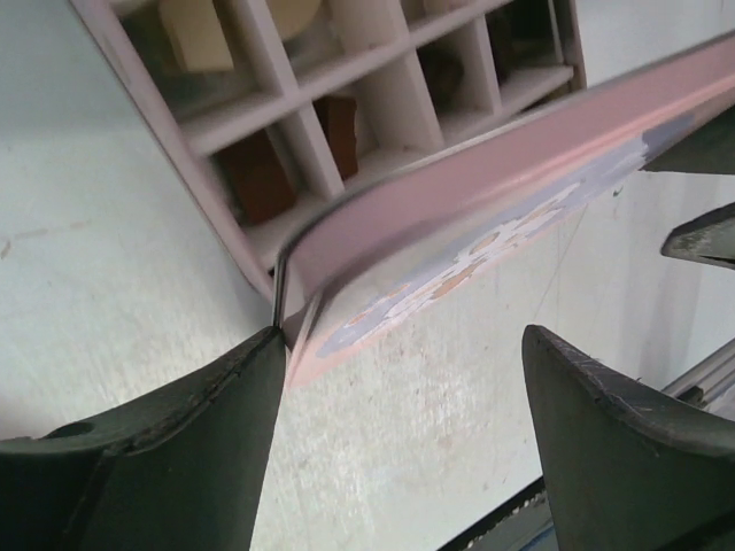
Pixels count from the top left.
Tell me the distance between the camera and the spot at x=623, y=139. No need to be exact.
5in.
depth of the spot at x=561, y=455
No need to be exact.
4in.
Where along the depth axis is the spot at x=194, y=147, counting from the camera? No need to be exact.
6in.
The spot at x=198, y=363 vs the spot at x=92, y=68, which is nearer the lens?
The spot at x=92, y=68.
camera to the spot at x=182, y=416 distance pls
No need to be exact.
3in.
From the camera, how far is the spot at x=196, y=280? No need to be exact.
9in.
